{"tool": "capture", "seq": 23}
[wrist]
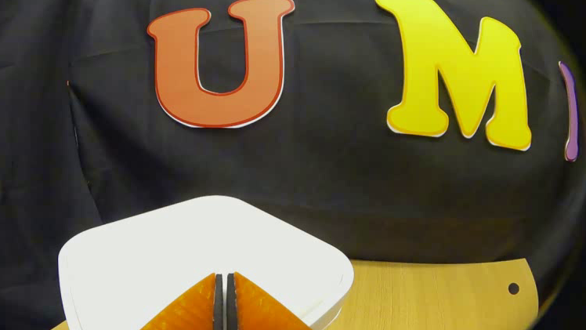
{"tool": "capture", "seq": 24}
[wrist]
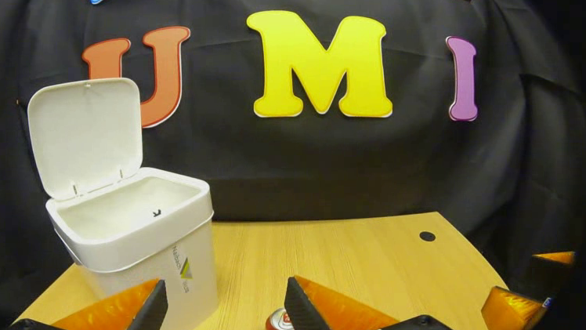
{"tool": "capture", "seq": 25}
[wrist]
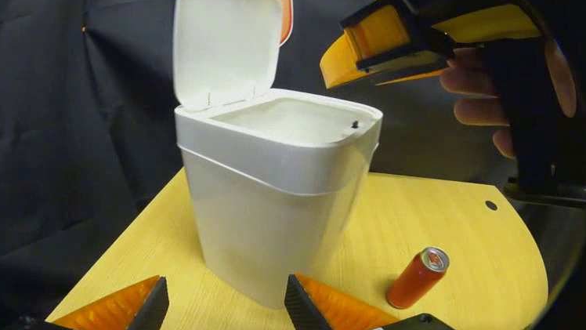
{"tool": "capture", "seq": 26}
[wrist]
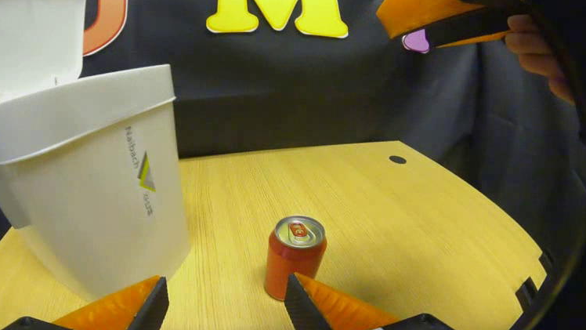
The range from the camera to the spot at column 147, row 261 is 220 mm.
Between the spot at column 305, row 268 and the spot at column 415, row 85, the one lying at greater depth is the spot at column 415, row 85.
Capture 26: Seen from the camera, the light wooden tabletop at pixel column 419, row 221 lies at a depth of 424 mm.
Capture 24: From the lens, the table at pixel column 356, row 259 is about 557 mm away.
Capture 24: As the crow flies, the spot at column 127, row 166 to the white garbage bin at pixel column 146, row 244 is 211 mm.
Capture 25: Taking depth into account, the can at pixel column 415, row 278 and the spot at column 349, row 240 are 192 mm apart.
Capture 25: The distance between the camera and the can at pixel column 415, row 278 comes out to 291 mm.
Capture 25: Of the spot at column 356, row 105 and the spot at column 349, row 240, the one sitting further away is the spot at column 349, row 240.
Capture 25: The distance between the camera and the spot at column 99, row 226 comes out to 604 mm.
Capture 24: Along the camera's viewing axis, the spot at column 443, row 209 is 738 mm out.
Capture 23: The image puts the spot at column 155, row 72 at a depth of 432 mm.
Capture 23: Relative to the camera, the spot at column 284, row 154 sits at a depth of 440 mm.
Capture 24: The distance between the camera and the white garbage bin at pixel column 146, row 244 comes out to 214 mm.
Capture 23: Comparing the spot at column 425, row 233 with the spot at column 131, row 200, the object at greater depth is the spot at column 131, row 200.
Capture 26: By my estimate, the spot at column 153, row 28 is 391 mm from the camera.
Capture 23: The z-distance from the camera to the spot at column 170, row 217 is 218 mm.
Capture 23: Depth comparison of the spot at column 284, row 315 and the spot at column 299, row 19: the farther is the spot at column 299, row 19.
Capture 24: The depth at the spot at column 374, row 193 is 699 mm.
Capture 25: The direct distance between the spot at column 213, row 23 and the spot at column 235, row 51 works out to 55 mm.
